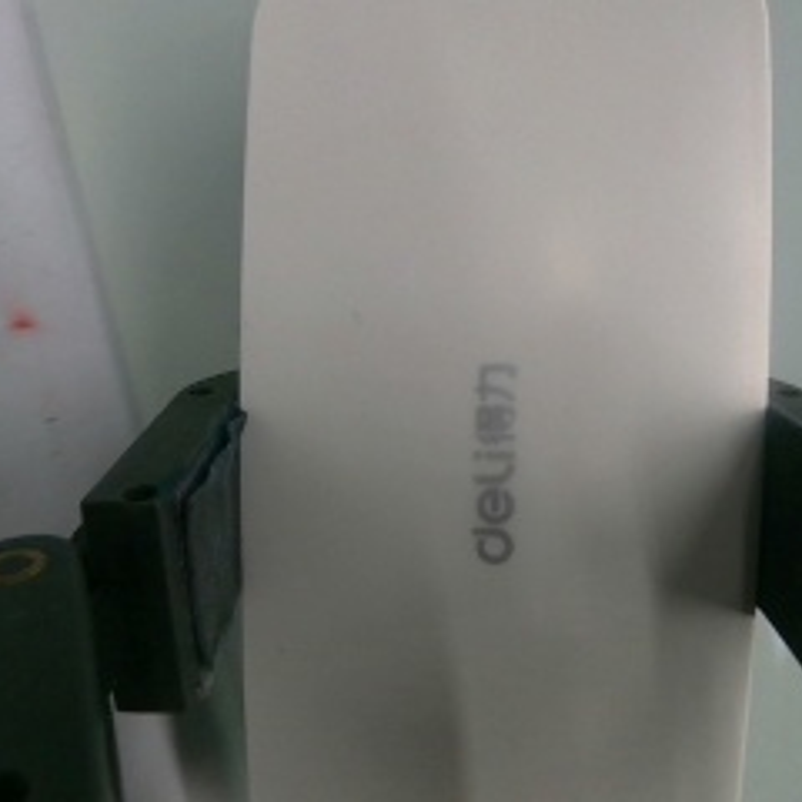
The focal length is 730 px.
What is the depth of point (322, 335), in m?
0.09
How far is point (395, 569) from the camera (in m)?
0.09
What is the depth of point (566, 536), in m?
0.09
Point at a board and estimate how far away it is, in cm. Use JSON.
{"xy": [509, 289], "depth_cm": 8.4}
